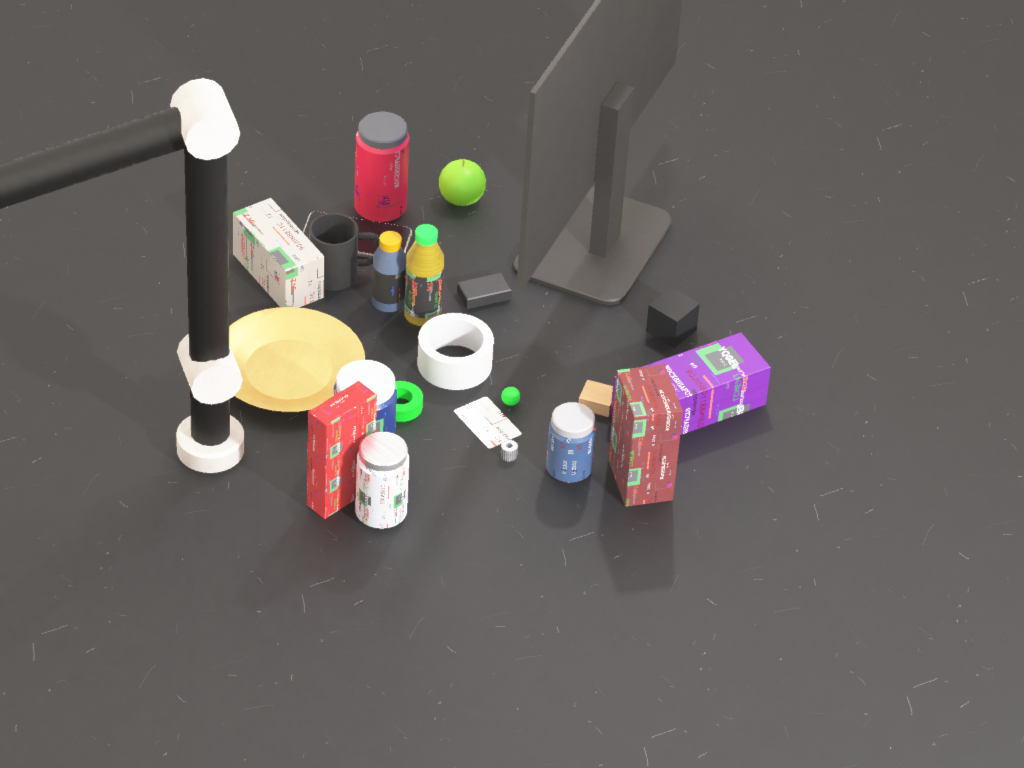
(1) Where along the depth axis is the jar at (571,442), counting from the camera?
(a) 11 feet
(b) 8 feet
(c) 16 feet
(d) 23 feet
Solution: (c)
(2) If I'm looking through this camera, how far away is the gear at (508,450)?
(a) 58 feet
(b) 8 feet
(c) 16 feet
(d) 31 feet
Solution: (c)
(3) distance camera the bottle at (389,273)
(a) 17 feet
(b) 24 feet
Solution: (a)
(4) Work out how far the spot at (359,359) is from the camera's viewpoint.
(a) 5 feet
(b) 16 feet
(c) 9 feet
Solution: (b)
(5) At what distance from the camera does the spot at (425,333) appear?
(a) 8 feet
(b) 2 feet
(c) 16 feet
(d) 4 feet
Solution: (c)
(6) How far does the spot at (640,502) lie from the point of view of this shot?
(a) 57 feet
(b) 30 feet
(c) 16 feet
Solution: (c)
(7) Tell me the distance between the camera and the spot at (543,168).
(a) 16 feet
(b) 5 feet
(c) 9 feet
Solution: (a)
